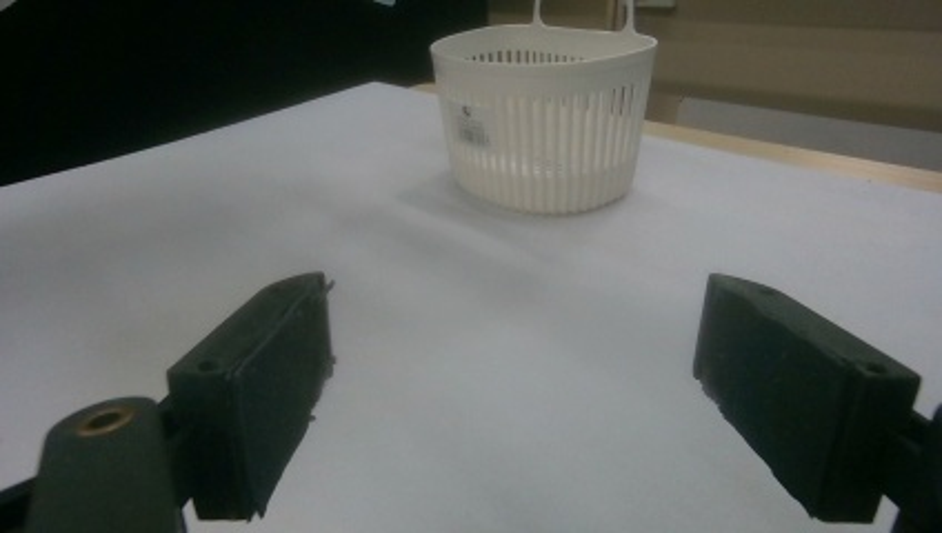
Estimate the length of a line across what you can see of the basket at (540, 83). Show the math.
Real span ≈ 13.3 cm
Opposite edges: (443, 106), (645, 106)
Span in pixels = 645 - 443 = 202 px
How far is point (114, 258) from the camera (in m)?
0.33
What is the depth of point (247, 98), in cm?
65.5
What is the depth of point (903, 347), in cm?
21.5
